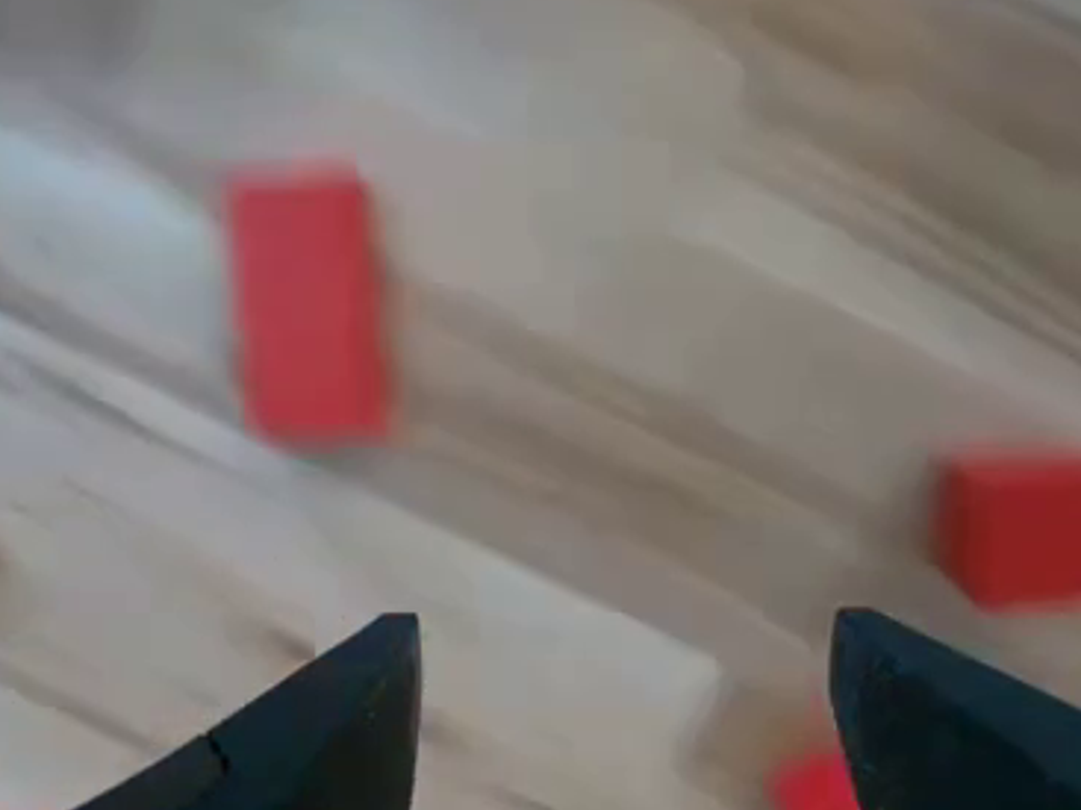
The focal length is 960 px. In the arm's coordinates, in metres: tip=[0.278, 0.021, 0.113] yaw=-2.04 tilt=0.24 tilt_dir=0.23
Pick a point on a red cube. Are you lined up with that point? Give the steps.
Red cube: at (1032, 528)
Where the gripper would land: (673, 471)
Offset right in the image ≈ 0.073 m
Offset up in the image ≈ -0.005 m
Image right, in the arm's axes = (cos(yaw), sin(yaw)) = (cos(-2.04), sin(-2.04)) = (-0.452, -0.892)
Image up, in the arm's axes = (-sin(yaw), cos(yaw)) = (0.892, -0.452)
Move = offset right × image right + offset up × image up = 0.073 × (-0.452, -0.892) + (-0.005) × (0.892, -0.452) = (-0.037, -0.063) m
New position = tip + move = (0.278, 0.021) + (-0.037, -0.063) = (0.241, -0.042) m
Distance to move = √((-0.037)² + (-0.063)²) = 0.073 m
Lined up (within 0.02 m)? 0.073 ≥ 0.02, so no
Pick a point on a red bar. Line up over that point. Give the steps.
Red bar: at (307, 301)
Where the gripper would land: (673, 471)
Offset right in the image ≈ -0.084 m
Offset up in the image ≈ 0.039 m
Image right, in the arm's axes = (cos(yaw), sin(yaw)) = (cos(-2.04), sin(-2.04)) = (-0.452, -0.892)
Image up, in the arm's axes = (-sin(yaw), cos(yaw)) = (0.892, -0.452)
Move = offset right × image right + offset up × image up = -0.084 × (-0.452, -0.892) + 0.039 × (0.892, -0.452) = (0.073, 0.057) m
New position = tip + move = (0.278, 0.021) + (0.073, 0.057) = (0.351, 0.078) m
Distance to move = √(0.073² + 0.057²) = 0.093 m
Lined up before the move (within 0.02 m)? 0.093 ≥ 0.02, so no
